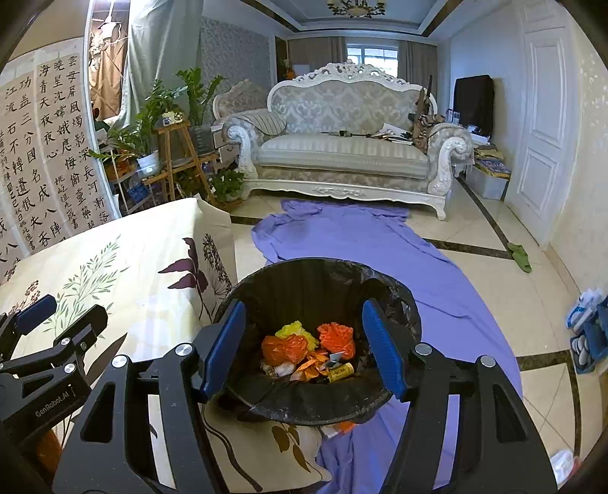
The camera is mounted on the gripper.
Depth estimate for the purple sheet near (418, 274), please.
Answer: Roughly 1.11 m
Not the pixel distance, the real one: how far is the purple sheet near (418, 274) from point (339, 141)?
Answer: Roughly 1.05 m
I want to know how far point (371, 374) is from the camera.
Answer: Roughly 0.28 m
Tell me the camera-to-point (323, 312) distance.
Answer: Roughly 0.41 m
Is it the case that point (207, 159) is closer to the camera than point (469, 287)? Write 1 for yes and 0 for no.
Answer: 0
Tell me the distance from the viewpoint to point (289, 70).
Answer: Roughly 4.21 m
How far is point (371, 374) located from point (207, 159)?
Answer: Roughly 1.54 m
